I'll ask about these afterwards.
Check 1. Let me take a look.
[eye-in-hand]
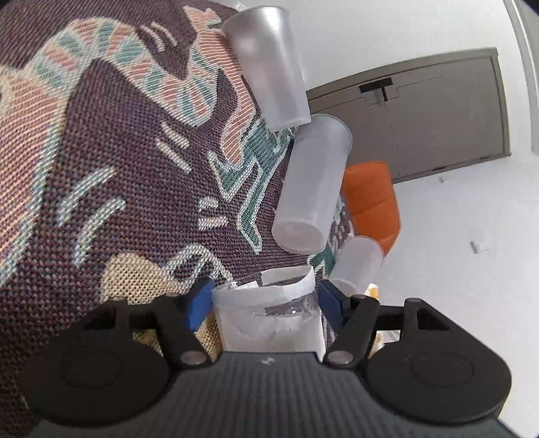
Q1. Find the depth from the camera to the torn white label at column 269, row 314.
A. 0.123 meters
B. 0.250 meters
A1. A

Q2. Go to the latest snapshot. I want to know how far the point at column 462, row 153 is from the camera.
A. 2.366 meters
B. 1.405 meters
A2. B

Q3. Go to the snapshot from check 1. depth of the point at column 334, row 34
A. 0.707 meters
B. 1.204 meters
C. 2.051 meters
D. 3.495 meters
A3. B

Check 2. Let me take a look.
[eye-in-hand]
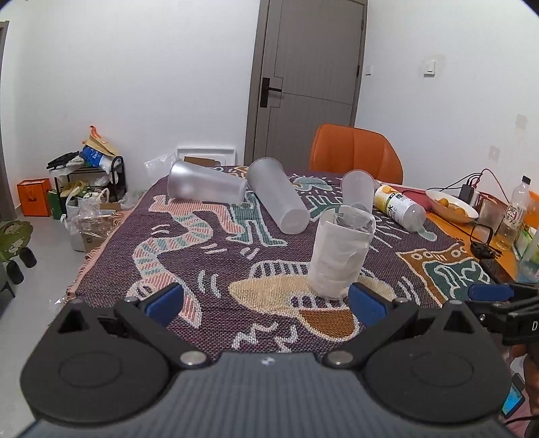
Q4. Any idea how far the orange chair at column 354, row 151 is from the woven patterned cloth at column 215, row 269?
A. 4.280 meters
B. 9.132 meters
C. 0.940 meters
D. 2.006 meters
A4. C

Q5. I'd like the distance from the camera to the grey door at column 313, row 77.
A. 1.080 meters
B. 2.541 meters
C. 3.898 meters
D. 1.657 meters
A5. D

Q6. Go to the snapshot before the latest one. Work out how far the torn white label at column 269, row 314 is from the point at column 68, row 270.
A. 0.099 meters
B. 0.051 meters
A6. A

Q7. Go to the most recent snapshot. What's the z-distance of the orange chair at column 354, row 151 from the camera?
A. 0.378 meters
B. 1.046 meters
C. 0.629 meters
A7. B

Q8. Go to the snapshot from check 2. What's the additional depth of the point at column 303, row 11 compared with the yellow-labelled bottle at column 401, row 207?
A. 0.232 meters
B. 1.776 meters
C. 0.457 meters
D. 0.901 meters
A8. D

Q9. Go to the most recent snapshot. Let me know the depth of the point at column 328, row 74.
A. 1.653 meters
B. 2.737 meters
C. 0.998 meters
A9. A

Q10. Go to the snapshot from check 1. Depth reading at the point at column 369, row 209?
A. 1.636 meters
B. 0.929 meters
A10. B

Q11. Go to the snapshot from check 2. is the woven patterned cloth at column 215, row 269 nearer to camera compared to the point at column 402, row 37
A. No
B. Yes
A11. B

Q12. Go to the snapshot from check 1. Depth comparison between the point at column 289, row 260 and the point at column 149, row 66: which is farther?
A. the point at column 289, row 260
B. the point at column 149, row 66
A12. A

